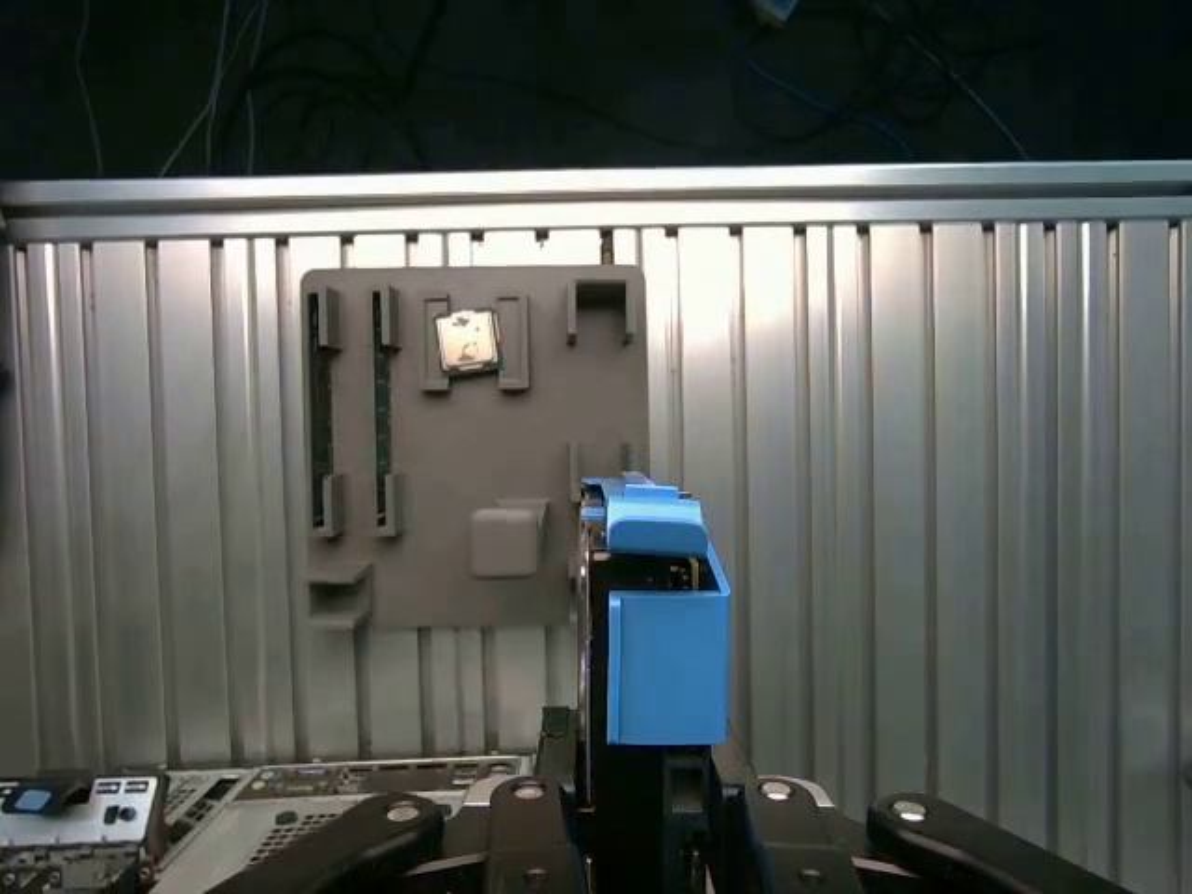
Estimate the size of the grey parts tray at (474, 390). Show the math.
Real size: about 21.5 cm
Edge pixels: (473, 269), (480, 625)
Size in pixels = sqrt((480 - 473)^2 + (625 - 269)^2) = 356 px
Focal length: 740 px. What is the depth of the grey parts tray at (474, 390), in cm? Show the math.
Depth = focal length * real size / size in pixels = 740 * 21.5 / 356 = 44.7 cm
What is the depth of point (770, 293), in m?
0.457
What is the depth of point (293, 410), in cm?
45.1
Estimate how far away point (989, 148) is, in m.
1.302
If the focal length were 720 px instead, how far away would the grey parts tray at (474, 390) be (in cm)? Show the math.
Depth = focal length * real size / size in pixels = 720 * 21.5 / 356 = 43.5 cm
